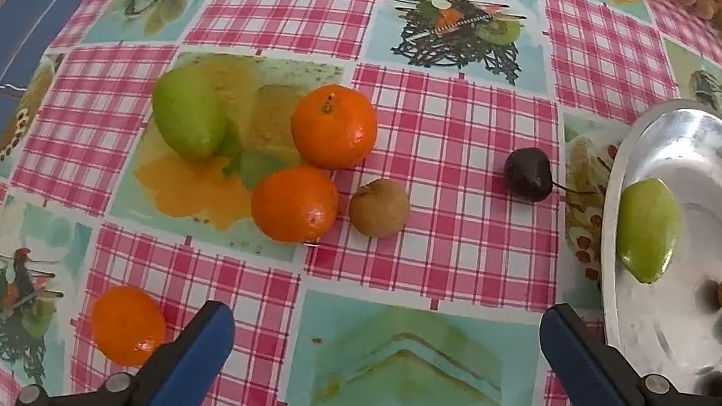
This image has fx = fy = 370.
For reaching the green fruit at pixel column 189, row 111, does the stem at pixel column 570, row 187 go up or down in the picture?
up
Estimate the width of the small brown fruit at pixel column 378, row 207: is it above 5 centimeters? True or false?
false
Going from the green fruit at pixel column 189, row 111 to the small brown fruit at pixel column 378, row 207, what are the camera-frame left/right, up/down and forward/back distances?
right by 9.1 centimeters, down by 4.5 centimeters, back by 0.4 centimeters
